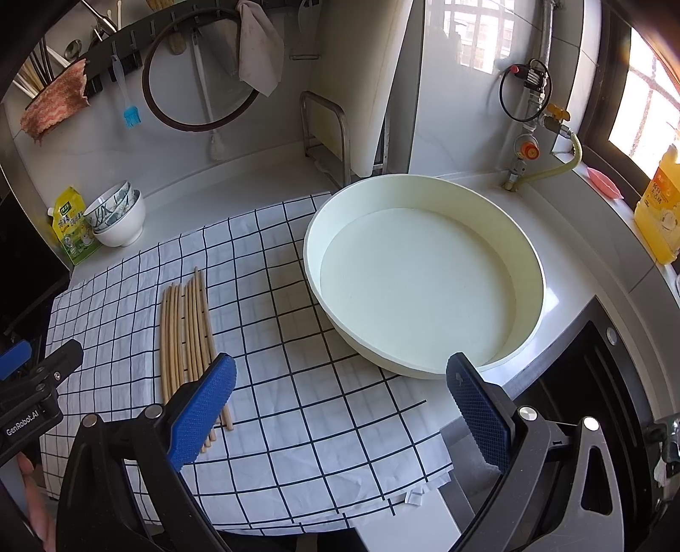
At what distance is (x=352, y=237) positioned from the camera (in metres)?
0.351

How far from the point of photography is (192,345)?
284mm

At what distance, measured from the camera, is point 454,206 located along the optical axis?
35.8 centimetres

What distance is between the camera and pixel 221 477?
0.198 metres

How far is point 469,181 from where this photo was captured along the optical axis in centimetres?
44.1

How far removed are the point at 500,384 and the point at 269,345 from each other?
277mm

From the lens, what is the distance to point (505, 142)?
0.401m

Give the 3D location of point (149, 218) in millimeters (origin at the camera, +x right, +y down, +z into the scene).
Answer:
(-430, -160, 453)

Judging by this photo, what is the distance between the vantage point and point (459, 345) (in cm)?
25.8

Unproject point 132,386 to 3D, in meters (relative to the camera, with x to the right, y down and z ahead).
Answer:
(-0.282, 0.131, 0.250)

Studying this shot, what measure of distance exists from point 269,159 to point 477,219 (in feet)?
1.460

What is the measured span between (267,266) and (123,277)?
11.37 inches

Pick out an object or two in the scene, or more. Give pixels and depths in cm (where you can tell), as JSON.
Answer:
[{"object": "oil bottle", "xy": [661, 208]}, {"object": "chopsticks", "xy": [187, 331], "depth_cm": 29.6}, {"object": "round cream basin", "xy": [527, 255], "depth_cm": 27.4}]

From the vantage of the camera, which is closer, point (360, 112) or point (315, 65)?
point (360, 112)

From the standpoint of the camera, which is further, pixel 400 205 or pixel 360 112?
pixel 400 205

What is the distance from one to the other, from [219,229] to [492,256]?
0.419 m

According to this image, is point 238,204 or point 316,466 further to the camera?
point 238,204

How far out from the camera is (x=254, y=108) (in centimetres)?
41.2
